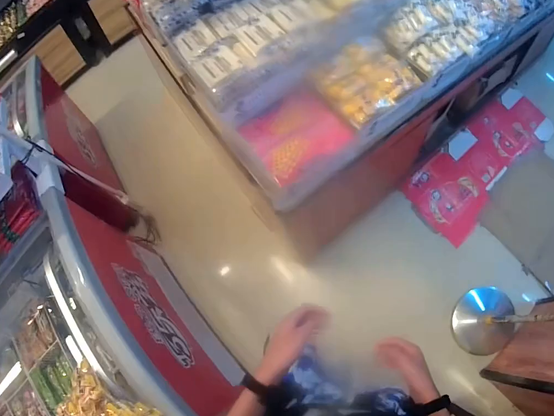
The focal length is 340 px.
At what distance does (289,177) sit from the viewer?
86.0 centimetres

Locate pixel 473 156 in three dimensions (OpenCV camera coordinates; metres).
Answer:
(1.054, -0.278, 1.591)

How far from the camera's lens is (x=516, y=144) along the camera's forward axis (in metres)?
1.541

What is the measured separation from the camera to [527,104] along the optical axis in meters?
1.651

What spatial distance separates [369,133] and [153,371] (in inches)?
33.75

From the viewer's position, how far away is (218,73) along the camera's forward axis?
731mm

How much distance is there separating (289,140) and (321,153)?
94 millimetres

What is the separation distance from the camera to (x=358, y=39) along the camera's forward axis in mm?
851

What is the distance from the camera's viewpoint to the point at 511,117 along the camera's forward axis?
5.391 ft

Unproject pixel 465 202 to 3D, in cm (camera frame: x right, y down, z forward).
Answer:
(95.6, -1.8, 153.0)

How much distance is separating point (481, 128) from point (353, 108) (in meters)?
1.290

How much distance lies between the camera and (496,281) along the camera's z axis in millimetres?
1466

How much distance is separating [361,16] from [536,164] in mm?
1406

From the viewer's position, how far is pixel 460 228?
1525mm

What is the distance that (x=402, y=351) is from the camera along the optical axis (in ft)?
1.686

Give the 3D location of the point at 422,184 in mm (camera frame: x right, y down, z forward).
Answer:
(735, -114, 1593)
